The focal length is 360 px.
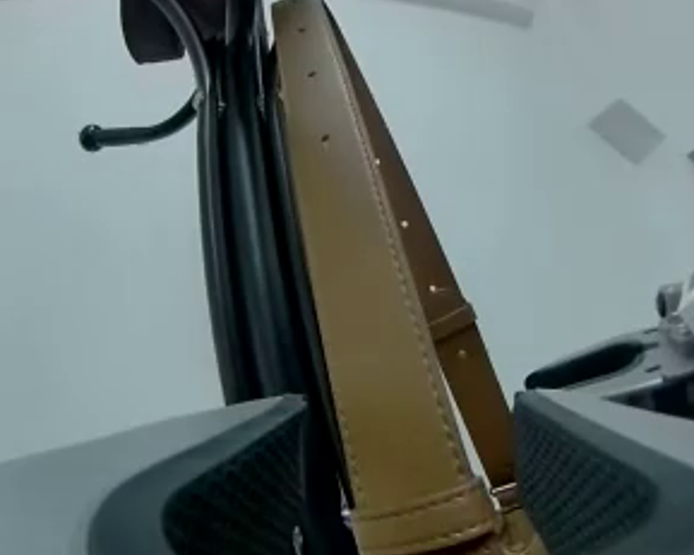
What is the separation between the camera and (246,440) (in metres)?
0.072

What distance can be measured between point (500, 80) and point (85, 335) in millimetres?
1103

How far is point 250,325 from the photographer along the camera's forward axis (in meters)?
0.179

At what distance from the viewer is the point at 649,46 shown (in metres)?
0.788

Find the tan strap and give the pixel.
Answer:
(366, 263)

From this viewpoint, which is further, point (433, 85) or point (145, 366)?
point (433, 85)

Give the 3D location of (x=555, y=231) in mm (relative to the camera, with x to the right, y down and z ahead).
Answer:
(481, -98, 746)

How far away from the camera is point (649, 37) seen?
0.778 m

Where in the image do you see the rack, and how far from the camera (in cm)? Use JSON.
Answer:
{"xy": [222, 227], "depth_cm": 19.0}

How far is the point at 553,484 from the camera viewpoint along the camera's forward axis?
2.85 inches

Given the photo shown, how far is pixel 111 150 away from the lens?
0.565 m

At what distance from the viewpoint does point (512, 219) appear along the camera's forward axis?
2.373 feet

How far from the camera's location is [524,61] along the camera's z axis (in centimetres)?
95.1

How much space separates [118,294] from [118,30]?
57.4 cm

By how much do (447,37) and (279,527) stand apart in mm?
1133

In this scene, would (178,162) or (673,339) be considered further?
(178,162)

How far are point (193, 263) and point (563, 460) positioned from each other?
562 mm

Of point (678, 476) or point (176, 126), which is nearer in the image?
point (678, 476)

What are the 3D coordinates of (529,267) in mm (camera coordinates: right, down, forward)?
(378, -13, 696)
